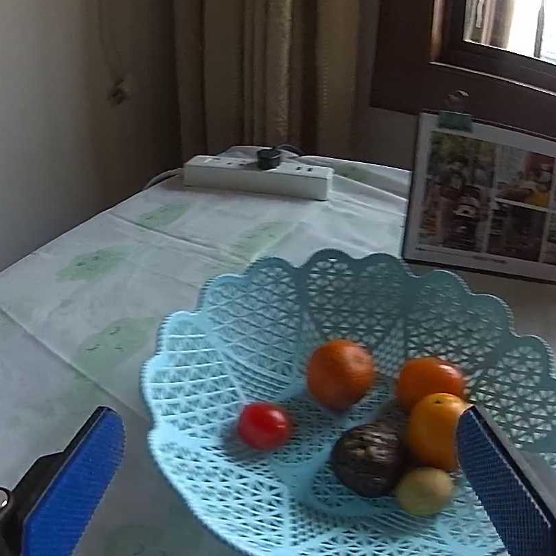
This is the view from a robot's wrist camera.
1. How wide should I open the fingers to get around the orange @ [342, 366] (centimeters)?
Around 3.7 centimeters.
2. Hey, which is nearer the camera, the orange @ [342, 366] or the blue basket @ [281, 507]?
The blue basket.
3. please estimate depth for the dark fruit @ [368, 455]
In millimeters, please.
Around 184 millimeters.
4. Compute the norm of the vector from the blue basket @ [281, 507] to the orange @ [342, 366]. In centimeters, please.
Around 8.2 centimeters.
